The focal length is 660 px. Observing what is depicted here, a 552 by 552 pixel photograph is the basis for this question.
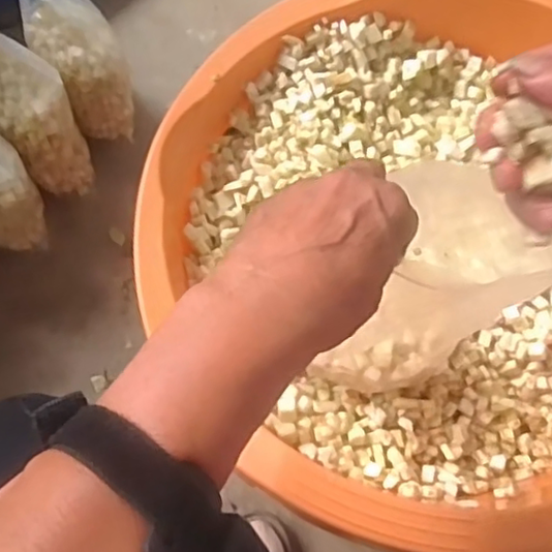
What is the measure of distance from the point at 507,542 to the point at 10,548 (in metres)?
0.35

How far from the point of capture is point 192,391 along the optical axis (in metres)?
0.22

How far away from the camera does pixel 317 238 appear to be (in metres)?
0.27

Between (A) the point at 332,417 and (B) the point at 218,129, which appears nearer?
(A) the point at 332,417

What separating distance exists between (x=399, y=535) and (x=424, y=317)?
0.16 meters

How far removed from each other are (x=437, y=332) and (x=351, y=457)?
0.12 m

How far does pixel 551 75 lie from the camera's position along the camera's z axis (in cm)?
29.0

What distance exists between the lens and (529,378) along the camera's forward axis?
0.59 metres

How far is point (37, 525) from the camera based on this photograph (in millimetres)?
196

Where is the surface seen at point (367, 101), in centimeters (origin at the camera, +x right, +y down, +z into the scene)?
(8.6, -16.4, 64.1)

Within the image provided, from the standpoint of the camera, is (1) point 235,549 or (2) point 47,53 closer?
(1) point 235,549

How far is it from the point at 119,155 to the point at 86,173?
0.168 feet

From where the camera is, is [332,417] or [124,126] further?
[124,126]

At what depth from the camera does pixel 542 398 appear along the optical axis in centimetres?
59.8

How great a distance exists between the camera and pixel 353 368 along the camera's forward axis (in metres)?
0.50

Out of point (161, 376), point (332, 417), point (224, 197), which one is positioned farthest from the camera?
point (224, 197)

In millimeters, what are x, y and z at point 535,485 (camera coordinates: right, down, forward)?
(221, 179, 574)

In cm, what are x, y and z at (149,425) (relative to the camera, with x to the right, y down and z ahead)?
(-4.2, 5.0, 21.6)

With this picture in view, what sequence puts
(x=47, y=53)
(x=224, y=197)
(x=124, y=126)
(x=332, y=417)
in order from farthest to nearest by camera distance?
(x=124, y=126), (x=47, y=53), (x=224, y=197), (x=332, y=417)

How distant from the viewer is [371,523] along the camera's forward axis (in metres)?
0.44

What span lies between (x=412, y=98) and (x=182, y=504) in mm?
549

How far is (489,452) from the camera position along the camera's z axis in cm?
58.0

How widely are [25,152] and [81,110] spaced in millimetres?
90
